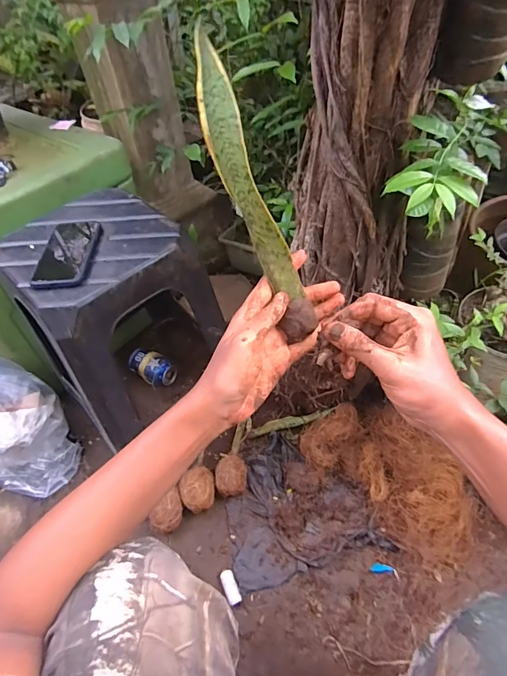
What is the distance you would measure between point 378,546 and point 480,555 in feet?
0.611

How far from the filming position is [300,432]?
2.856ft

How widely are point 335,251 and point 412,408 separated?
0.347m

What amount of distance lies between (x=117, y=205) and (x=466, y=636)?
754 millimetres

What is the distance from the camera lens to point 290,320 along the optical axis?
15.09 inches

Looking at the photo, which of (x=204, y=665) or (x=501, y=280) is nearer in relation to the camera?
(x=204, y=665)

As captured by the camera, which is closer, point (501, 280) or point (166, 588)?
point (166, 588)

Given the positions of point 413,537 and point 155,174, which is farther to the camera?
point 155,174

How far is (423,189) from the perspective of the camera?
401 millimetres

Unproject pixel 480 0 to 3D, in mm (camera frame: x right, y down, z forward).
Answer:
(221, -328, 401)

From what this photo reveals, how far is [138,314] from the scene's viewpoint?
1.146 metres

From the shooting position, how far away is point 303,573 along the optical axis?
2.445 ft

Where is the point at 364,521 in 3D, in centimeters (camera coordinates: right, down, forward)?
(21.2, 35.0, 78.9)

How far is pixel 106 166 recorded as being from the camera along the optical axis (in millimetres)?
883

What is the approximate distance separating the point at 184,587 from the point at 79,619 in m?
0.077

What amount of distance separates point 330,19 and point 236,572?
0.821m

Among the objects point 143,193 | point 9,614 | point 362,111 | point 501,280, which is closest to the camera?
point 9,614

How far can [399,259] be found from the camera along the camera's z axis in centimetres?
65.1

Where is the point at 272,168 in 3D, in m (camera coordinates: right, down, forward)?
(0.047, -0.420, 1.020)

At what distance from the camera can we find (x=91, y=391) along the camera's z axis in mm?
662

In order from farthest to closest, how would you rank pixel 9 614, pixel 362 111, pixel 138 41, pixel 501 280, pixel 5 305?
pixel 138 41 → pixel 5 305 → pixel 501 280 → pixel 362 111 → pixel 9 614

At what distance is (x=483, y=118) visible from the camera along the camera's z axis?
49.2 centimetres

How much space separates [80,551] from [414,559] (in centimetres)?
64.1
